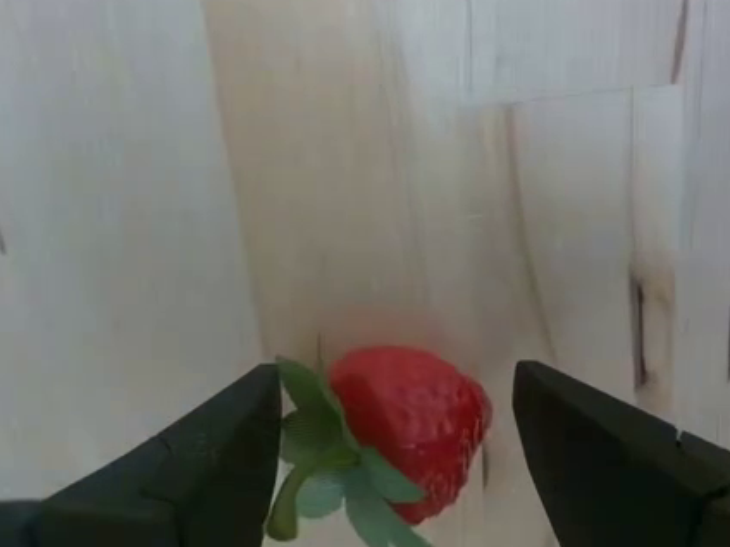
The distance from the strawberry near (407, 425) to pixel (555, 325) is 4 cm.
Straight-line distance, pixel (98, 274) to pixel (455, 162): 7 cm.
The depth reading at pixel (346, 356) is 11 cm.
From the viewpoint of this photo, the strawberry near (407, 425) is 10 cm away.
